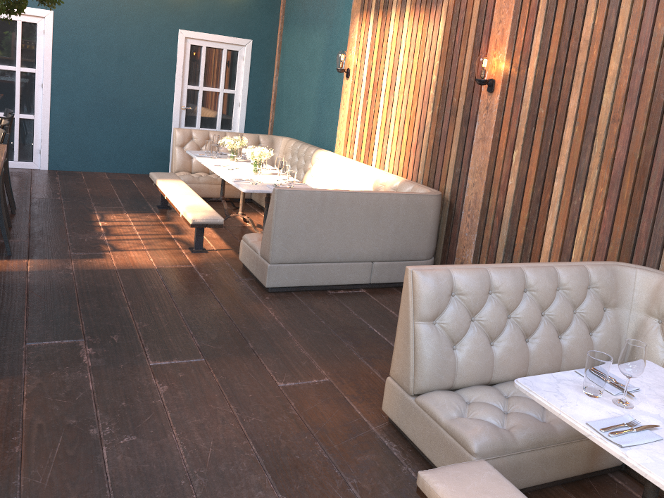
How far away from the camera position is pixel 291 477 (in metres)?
2.83

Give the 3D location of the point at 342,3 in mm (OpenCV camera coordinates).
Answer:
(134, -3135, 7748)

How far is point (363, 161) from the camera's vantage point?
7169 millimetres

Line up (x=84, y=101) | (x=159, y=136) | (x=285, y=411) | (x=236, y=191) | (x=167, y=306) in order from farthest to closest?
(x=159, y=136)
(x=84, y=101)
(x=236, y=191)
(x=167, y=306)
(x=285, y=411)

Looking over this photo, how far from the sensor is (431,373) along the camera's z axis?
10.1ft

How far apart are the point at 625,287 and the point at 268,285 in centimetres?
261

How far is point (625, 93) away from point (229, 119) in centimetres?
697

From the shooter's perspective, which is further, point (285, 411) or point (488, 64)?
point (488, 64)

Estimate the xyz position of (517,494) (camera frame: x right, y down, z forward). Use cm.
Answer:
(64, 85, 223)

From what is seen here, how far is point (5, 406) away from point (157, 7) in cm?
725

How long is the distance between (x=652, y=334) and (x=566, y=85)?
6.14ft

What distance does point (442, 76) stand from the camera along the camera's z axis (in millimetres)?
5739

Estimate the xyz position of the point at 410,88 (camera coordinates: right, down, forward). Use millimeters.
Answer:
(799, -1642, 6246)

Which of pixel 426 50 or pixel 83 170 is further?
pixel 83 170

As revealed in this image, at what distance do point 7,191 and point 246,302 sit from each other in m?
3.21

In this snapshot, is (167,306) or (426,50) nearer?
(167,306)

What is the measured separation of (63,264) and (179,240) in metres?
1.27

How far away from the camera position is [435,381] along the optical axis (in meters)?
3.09

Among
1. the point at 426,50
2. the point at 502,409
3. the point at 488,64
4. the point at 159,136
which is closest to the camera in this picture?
the point at 502,409

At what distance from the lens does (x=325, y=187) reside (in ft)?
24.4

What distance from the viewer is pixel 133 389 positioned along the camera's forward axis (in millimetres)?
3390

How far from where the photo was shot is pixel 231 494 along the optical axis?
2.68m

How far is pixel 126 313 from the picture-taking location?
4.34 m
